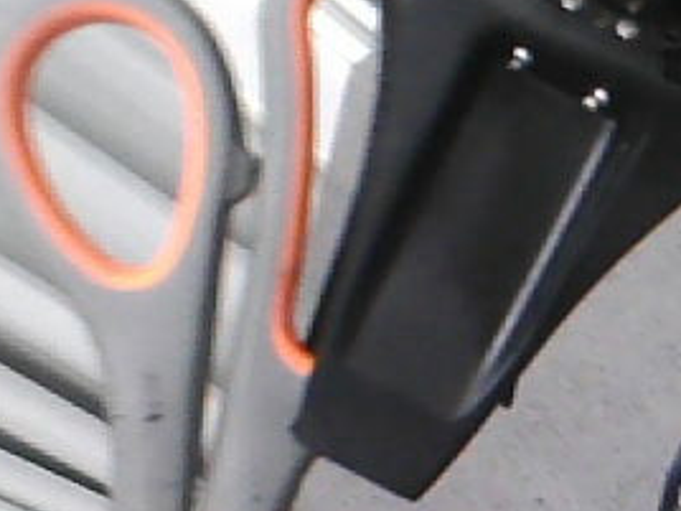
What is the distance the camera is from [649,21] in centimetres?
16.2

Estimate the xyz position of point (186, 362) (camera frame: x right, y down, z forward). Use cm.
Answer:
(-2.3, 1.6, 18.5)

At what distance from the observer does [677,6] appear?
0.524ft

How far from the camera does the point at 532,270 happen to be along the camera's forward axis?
0.545ft

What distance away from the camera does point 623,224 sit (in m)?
0.17

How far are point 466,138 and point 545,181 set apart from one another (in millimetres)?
12

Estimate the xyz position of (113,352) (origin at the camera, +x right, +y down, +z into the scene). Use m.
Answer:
(-0.033, 0.014, 0.186)

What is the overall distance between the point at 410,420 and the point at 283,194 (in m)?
0.04

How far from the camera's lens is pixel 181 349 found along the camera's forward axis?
185 mm

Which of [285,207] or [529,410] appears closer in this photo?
[285,207]

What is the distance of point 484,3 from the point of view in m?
0.16

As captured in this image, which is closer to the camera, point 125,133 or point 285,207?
point 285,207

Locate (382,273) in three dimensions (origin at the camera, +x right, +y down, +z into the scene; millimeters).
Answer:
(6, 2, 170)

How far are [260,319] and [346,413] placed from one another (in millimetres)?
19

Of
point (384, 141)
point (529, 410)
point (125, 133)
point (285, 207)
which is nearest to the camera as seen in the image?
point (384, 141)

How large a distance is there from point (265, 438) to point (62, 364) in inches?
24.44

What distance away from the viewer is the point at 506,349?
169 millimetres

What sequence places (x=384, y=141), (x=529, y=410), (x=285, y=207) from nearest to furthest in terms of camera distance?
(x=384, y=141) → (x=285, y=207) → (x=529, y=410)

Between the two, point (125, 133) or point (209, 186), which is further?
point (125, 133)

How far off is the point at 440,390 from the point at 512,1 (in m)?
0.05

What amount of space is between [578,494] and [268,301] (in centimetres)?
41.4

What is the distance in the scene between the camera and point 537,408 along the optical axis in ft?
2.04

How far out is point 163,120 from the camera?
0.90 metres
